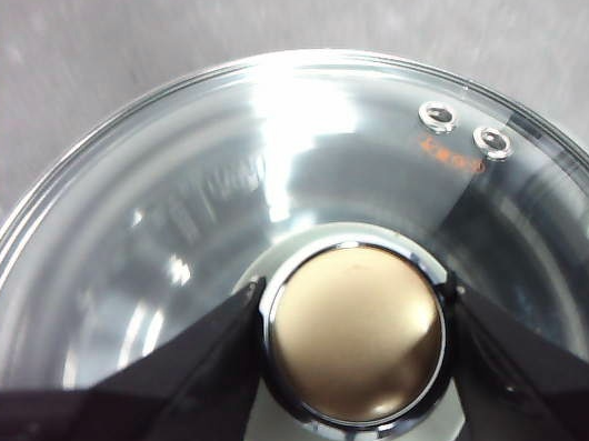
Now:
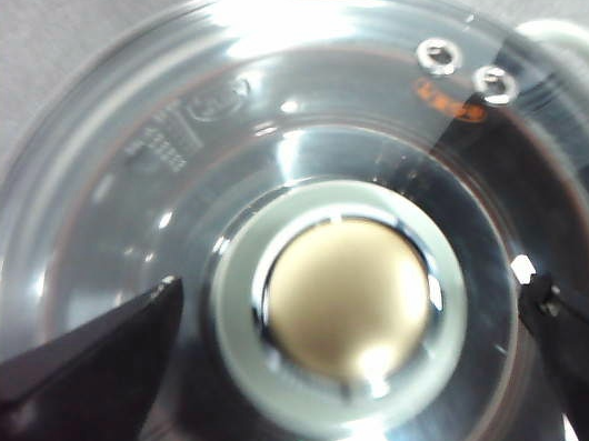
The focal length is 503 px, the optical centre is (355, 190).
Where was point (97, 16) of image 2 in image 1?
[125, 96]
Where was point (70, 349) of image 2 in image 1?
on the gripper
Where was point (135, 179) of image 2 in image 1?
[160, 239]
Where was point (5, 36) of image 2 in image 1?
[38, 110]
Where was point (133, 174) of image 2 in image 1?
[160, 235]
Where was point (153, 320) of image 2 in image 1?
on the gripper
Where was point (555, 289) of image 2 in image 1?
on the gripper
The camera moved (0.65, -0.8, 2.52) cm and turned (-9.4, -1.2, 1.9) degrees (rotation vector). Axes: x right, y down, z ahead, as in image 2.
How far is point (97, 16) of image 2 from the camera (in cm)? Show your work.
Same point in image 1: (125, 96)
Lens distortion: small
Corrected for the turn = (125, 96) rotated by (9.4, 1.2, -1.9) degrees = (123, 16)
Shift in x = 123 - 97 = 26 px
Pixels from centre = 123 - 355 = -232 px
Depth = (focal length * move right - pixels from centre * move ahead) / shift = (503 * 0.65 - (-232) * 2.52) / 26 = (326.95 - (-584.64)) / 26 = 911.59 / 26 = 35.1 cm
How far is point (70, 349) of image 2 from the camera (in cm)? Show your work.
Same point in image 1: it moves with the camera, so can't triangulate
Estimated depth ≈ 9.2 cm
